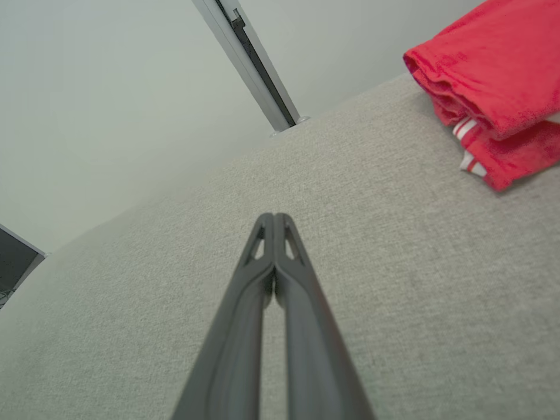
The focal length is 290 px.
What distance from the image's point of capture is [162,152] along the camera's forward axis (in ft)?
2.478

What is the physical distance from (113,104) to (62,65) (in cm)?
12.6

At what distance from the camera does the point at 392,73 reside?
61.6 centimetres

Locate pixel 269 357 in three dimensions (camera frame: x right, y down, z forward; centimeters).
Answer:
(-0.6, 8.4, 16.4)

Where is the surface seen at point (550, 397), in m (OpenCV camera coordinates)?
(0.099, 0.068, 0.100)

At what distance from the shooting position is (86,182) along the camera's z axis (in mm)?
826

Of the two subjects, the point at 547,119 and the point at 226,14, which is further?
the point at 226,14

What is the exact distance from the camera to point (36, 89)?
64.7 centimetres

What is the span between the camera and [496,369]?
0.372ft

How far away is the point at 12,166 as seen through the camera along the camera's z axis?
2.592 feet

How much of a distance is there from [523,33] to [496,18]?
0.037 meters

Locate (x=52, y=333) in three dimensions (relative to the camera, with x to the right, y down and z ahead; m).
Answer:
(-0.257, 0.140, 0.317)

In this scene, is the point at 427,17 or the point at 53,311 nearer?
the point at 53,311

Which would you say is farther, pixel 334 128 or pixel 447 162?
pixel 334 128

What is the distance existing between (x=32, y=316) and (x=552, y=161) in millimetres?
573

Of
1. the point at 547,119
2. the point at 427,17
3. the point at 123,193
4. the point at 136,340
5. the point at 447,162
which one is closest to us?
the point at 547,119

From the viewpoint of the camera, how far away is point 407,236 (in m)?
0.171

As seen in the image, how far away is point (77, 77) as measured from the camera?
2.070ft

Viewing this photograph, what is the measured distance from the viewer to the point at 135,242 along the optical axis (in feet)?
1.213

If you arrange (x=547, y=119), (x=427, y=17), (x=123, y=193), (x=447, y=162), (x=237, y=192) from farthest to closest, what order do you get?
1. (x=123, y=193)
2. (x=427, y=17)
3. (x=237, y=192)
4. (x=447, y=162)
5. (x=547, y=119)

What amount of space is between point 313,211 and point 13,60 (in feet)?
2.600

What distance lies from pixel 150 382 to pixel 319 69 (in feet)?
2.049

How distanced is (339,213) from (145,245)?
0.819 feet
